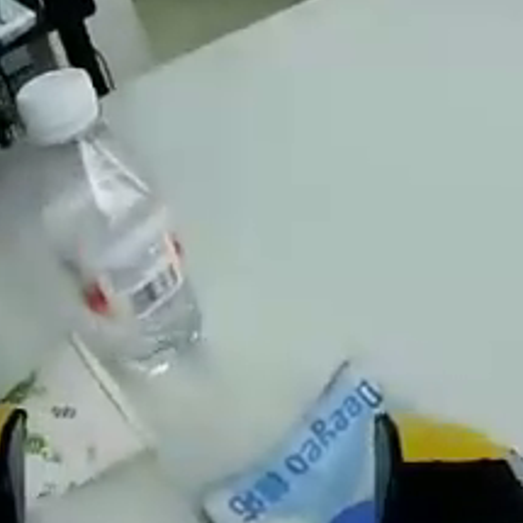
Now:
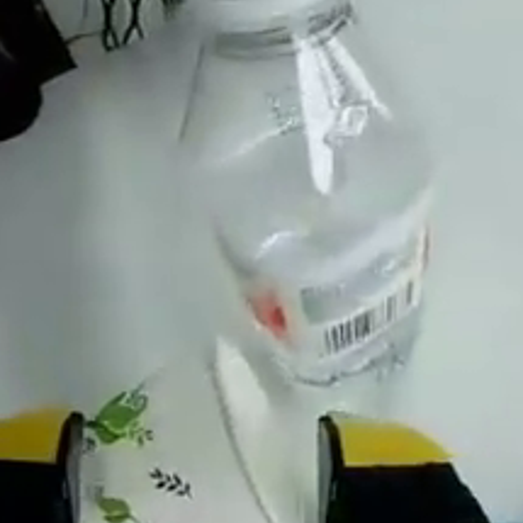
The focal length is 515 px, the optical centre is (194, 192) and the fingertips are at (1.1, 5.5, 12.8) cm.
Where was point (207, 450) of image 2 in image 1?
[82, 387]
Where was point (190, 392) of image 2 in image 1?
[64, 357]
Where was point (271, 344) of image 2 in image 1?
[98, 323]
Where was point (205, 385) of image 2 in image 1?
[72, 352]
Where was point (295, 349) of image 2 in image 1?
[114, 318]
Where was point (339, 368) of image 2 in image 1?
[147, 329]
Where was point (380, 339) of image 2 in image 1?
[166, 305]
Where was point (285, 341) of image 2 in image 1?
[107, 315]
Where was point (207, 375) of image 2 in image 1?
[72, 347]
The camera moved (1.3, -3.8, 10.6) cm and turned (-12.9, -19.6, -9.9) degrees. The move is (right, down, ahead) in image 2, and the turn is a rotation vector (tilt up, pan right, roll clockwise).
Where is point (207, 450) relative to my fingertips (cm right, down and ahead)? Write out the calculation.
Same point in image 1: (82, 387)
Lens distortion: large, but it has little effect on this depth
With the camera's turn undone = (82, 387) rotated by (12.9, 19.6, 9.9) degrees = (241, 254)
Shift in y = 254 - 450 = -196 px
Pixels from centre = 254 - 192 = 62 px
Depth = (focal length * move down - pixels from centre * move ahead) / shift = (515 * (-3.8) - 62 * 10.6) / (-196) = (-1957 - 657.2) / (-196) = -2614.2 / (-196) = 13.3 cm
Right of the camera ~ 0.4 cm
Down from the camera ~ 7.3 cm
Offset = (right, down, depth) - fingertips = (0.4, 7.3, 13.3) - (1.1, 5.5, 12.8) = (-0.7, 1.8, 0.5) cm
Would closing now pinch that exact spot? no
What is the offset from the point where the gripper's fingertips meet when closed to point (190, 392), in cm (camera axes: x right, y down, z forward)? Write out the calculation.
Same point in image 1: (64, 357)
Lens distortion: large, but it has little effect on this depth
With the camera's turn undone = (64, 357) rotated by (12.9, 19.6, 9.9) degrees = (230, 224)
Shift in y = 224 - 392 = -168 px
Pixels from centre = 224 - 192 = 32 px
Depth = (focal length * move down - pixels from centre * move ahead) / shift = (515 * (-3.8) - 32 * 10.6) / (-168) = (-1957 - 339.2) / (-168) = -2296.2 / (-168) = 13.7 cm
Right of the camera ~ -0.1 cm
Down from the camera ~ 5.6 cm
Offset = (right, down, depth) - fingertips = (-0.1, 5.6, 13.7) - (1.1, 5.5, 12.8) = (-1.2, 0.1, 0.9) cm
Would closing now pinch that exact spot? maybe
